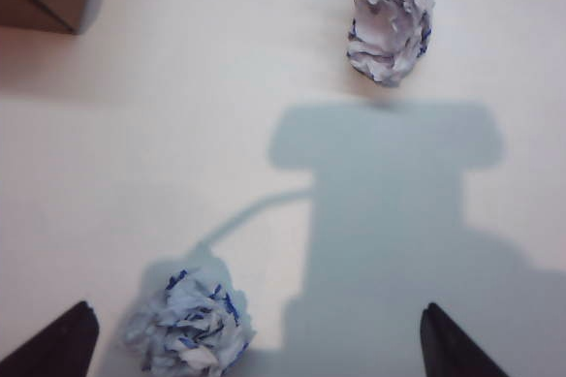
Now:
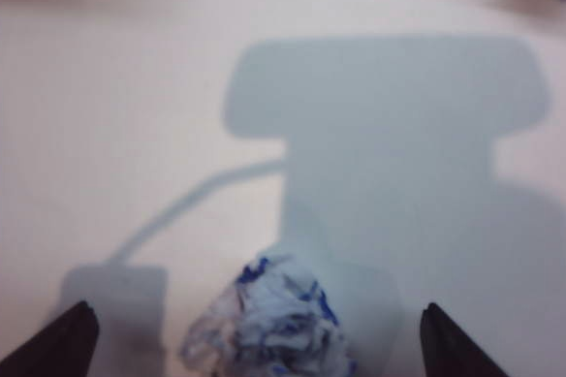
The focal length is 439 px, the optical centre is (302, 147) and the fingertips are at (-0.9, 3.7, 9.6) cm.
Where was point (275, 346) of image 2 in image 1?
[185, 327]
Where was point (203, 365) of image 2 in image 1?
[139, 346]
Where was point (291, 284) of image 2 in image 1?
[200, 286]
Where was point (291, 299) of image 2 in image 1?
[199, 297]
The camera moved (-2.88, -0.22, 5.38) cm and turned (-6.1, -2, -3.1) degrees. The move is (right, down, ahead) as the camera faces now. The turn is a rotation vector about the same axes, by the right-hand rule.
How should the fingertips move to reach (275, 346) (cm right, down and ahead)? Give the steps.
In image 1: (185, 327)
Lens distortion: small
Without the rotation = (185, 327) rotated by (6.1, 2, 3.1) degrees = (197, 267)
Parallax in y = 267 - 346 = -79 px
Pixels from centre = 267 - 147 = 120 px
Depth = (focal length * move down - pixels from centre * move ahead) / parallax = (439 * (-0.22) - 120 * 5.38) / (-79) = (-96.58 - 645.6) / (-79) = -742.18 / (-79) = 9.4 cm
Right of the camera = (x - centre x) * depth / focal length = (275 - 302) * 9.4 / 439 = -0.6 cm
Down from the camera = (y - centre y) * depth / focal length = (346 - 147) * 9.4 / 439 = 4.3 cm
From the fingertips = (right, down, depth) - fingertips = (-0.6, 4.3, 9.4) - (-0.9, 3.7, 9.6) = (0.3, 0.6, -0.2) cm
Would closing now pinch that exact spot? yes
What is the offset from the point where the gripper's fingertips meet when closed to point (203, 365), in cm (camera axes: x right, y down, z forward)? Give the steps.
In image 1: (139, 346)
Lens distortion: small
Without the rotation = (139, 346) rotated by (6.1, 2, 3.1) degrees = (154, 282)
Parallax in y = 282 - 365 = -83 px
Pixels from centre = 282 - 147 = 135 px
Depth = (focal length * move down - pixels from centre * move ahead) / parallax = (439 * (-0.22) - 135 * 5.38) / (-83) = (-96.58 - 726.3) / (-83) = -822.88 / (-83) = 9.9 cm
Right of the camera = (x - centre x) * depth / focal length = (203 - 302) * 9.9 / 439 = -2.2 cm
Down from the camera = (y - centre y) * depth / focal length = (365 - 147) * 9.9 / 439 = 4.9 cm
From the fingertips = (right, down, depth) - fingertips = (-2.2, 4.9, 9.9) - (-0.9, 3.7, 9.6) = (-1.3, 1.2, 0.3) cm
Would closing now pinch that exact spot? maybe
